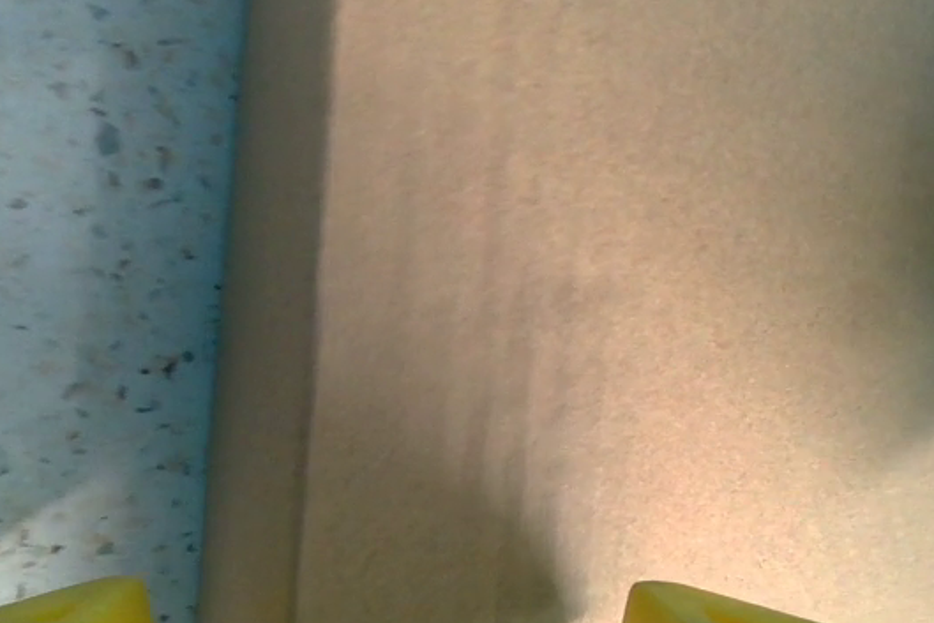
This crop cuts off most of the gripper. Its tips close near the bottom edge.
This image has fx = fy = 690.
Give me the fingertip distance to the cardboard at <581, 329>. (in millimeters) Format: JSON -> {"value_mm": 49}
